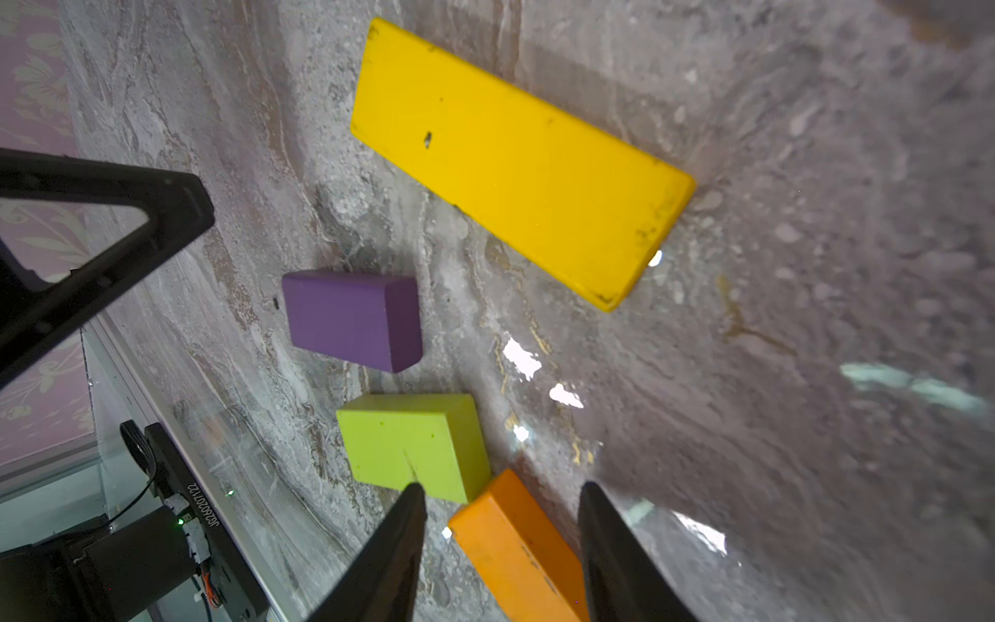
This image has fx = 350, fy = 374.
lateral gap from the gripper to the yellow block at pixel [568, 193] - 1.4 cm right
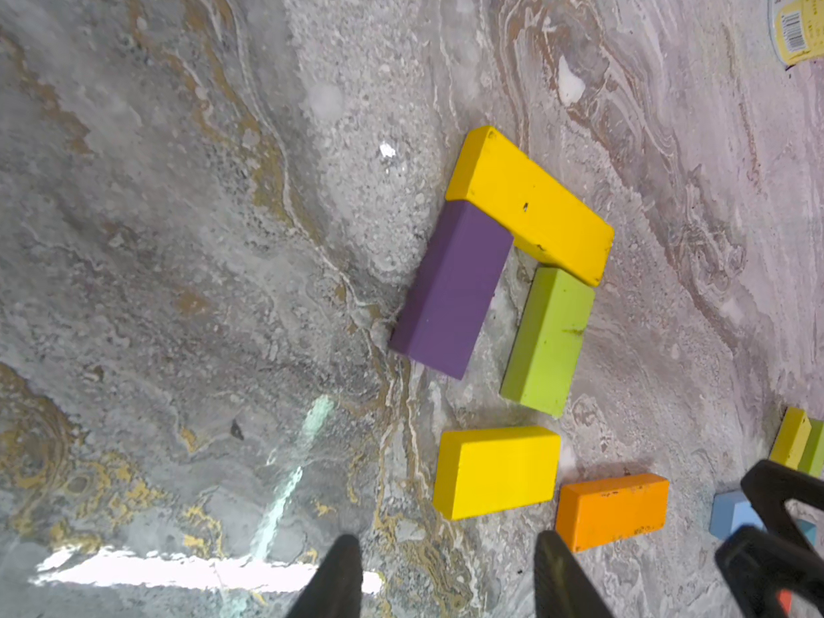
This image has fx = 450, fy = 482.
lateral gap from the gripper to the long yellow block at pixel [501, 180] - 2.1 cm right
